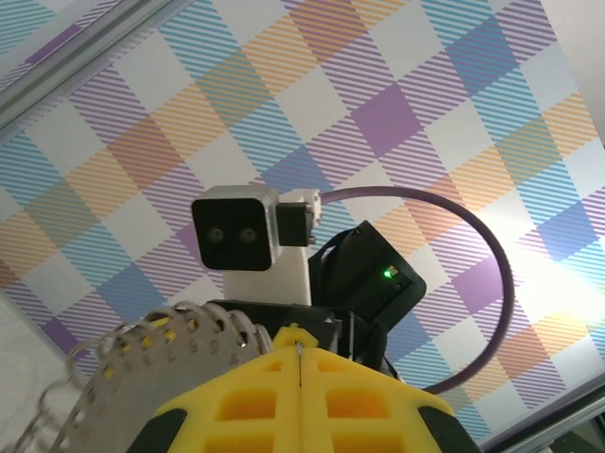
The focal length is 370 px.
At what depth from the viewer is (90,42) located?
0.522 meters

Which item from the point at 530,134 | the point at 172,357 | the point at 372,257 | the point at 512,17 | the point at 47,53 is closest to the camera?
the point at 172,357

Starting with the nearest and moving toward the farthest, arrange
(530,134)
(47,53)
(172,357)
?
(172,357) < (47,53) < (530,134)

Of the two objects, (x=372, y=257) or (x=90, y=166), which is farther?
(x=90, y=166)

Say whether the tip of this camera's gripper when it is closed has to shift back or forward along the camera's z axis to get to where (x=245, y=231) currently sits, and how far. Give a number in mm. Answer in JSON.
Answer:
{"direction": "forward", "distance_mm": 96}

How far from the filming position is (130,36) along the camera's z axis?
0.543m

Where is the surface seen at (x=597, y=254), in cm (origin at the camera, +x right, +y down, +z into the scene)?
(55.2, 4.9, 67.4)

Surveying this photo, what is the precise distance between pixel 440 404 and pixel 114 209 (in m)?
0.640

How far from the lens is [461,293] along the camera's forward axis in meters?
0.682

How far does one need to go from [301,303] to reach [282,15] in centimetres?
50.5

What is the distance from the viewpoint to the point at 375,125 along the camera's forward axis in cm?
60.0

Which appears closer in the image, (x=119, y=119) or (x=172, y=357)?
(x=172, y=357)

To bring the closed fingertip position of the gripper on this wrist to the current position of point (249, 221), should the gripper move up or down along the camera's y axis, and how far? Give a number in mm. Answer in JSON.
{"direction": "up", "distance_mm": 38}

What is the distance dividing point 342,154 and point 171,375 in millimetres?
508

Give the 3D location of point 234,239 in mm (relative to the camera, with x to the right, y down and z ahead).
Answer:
(-32, 6, 191)

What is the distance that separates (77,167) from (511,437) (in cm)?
96.0

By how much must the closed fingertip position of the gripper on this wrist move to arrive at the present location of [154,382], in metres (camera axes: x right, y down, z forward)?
(-0.058, 0.027, 0.055)

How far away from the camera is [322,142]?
1.977ft

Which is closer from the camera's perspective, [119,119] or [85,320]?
[119,119]

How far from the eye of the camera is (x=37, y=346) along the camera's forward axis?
565 mm

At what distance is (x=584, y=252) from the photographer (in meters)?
0.672

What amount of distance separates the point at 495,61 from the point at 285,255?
57.1cm

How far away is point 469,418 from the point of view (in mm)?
749

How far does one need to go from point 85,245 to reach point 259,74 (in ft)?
1.331

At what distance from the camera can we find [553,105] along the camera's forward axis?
0.600m

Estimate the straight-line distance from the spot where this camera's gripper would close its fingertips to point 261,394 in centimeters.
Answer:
2.3

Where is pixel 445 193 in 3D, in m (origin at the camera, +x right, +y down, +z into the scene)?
(0.254, -0.058, 0.633)
